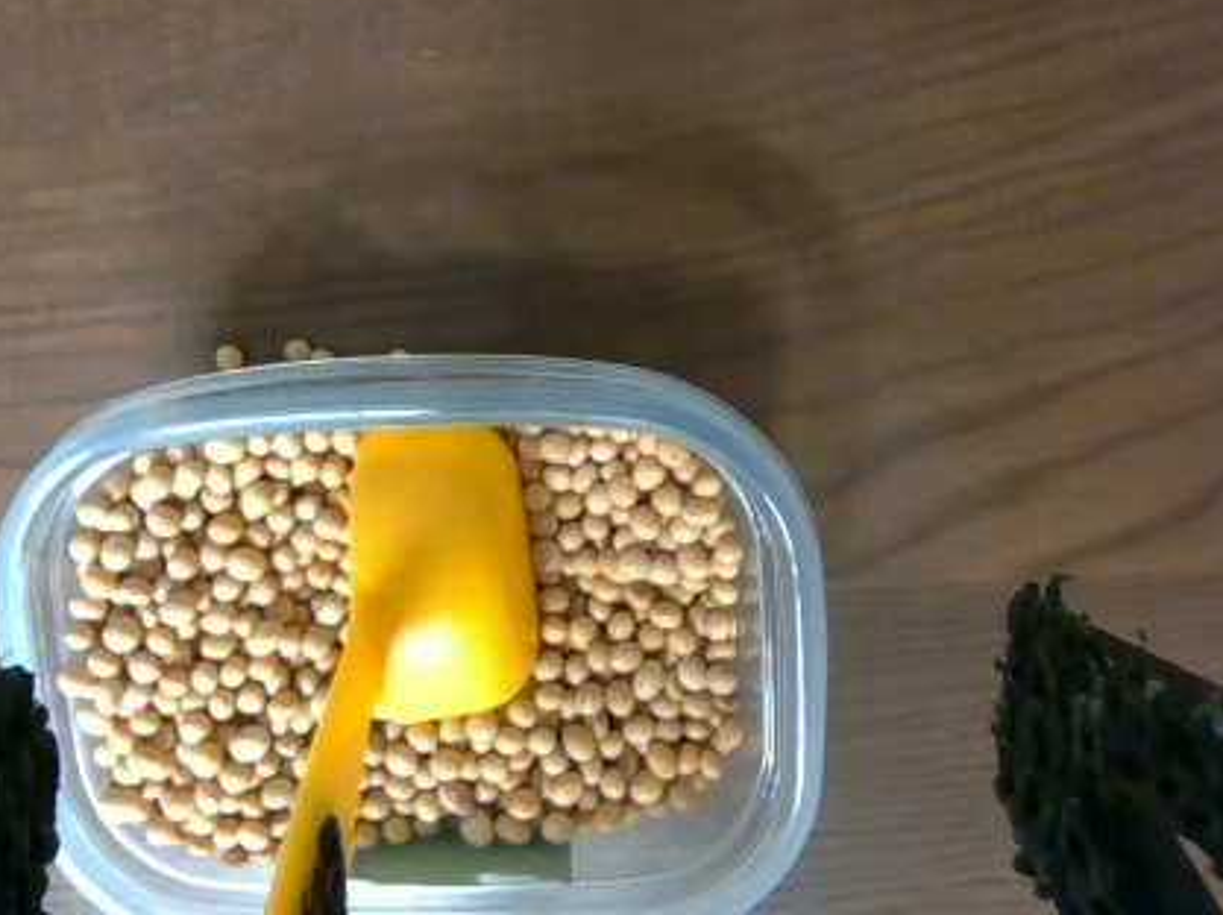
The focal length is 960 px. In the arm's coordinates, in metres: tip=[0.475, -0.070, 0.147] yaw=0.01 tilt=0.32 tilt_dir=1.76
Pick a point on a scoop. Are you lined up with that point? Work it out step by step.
Scoop: pixel (444, 590)
Spot straight below the gripper: (520, 494)
Gap right in the image ≈ -0.014 m
Gap up in the image ≈ -0.014 m
Image right, in the arm's axes = (cos(yaw), sin(yaw)) = (cos(0.01), sin(0.01)) = (1.000, 0.010)
Image up, in the arm's axes = (-sin(yaw), cos(yaw)) = (-0.010, 1.000)
Move = gap right × image right + gap up × image up = -0.014 × (1.000, 0.010) + (-0.014) × (-0.010, 1.000) = (-0.014, -0.014) m
Target = tip + move = (0.475, -0.070) + (-0.014, -0.014) = (0.461, -0.084) m
Length of the move = √((-0.014)² + (-0.014)²) = 0.01980 m
Lined up (within 0.02 m)? 0.01980 < 0.02, so yes
